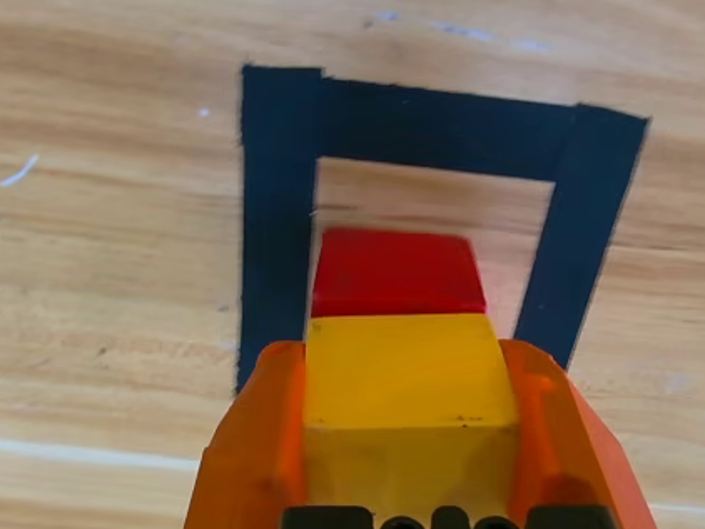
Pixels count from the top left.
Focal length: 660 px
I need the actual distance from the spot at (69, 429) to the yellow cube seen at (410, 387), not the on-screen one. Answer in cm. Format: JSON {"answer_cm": 14.6}
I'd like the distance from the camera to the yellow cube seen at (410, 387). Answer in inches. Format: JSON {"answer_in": 4.8}
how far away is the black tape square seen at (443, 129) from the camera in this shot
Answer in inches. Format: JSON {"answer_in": 6.7}
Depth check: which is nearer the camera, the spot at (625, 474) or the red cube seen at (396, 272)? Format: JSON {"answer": "spot at (625, 474)"}
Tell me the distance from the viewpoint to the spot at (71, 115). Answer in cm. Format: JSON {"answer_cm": 17.3}
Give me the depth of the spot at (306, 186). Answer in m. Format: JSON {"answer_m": 0.178}
